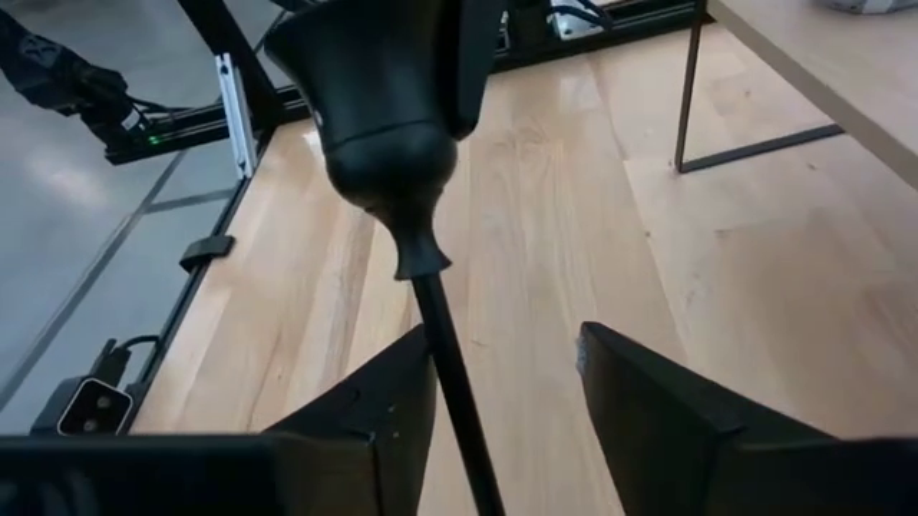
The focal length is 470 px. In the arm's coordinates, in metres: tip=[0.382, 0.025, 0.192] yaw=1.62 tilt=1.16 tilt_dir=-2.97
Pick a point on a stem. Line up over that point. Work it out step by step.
Stem: at (441, 344)
Spot straight below the gripper: (507, 340)
Gap right in the picture ≈ -0.010 m
Gap up in the picture ≈ -0.012 m
Picture right, in the arm's axes = (cos(yaw), sin(yaw)) = (cos(1.62), sin(1.62)) = (-0.049, 0.999)
Picture up, in the arm's axes = (-sin(yaw), cos(yaw)) = (-0.999, -0.049)
Move = gap right · picture right + gap up · picture up = -0.010 · (-0.049, 0.999) + (-0.012) · (-0.999, -0.049) = (0.012, -0.009) m
Goal = tip + move = (0.382, 0.025) + (0.012, -0.009) = (0.394, 0.016) m
Length of the move = √(0.012² + (-0.009)²) = 0.015 m
Already lined up (within 0.02 m)? 0.015 < 0.02, so yes
